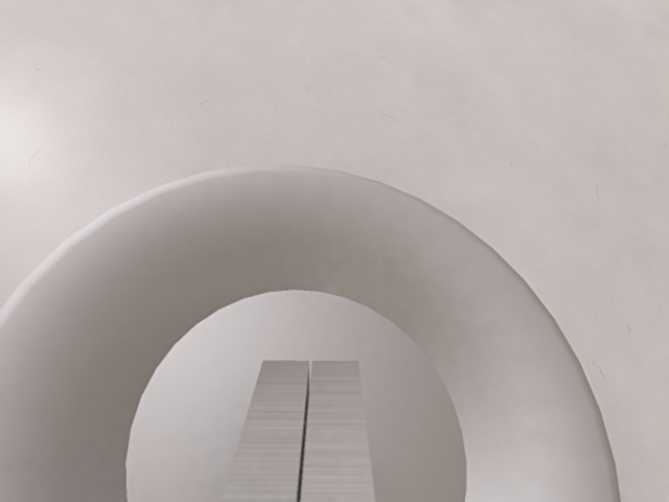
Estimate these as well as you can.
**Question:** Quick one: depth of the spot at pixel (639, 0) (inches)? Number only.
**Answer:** 12.3

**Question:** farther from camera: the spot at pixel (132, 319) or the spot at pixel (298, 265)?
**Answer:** spot at pixel (298, 265)

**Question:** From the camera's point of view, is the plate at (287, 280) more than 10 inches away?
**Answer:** No

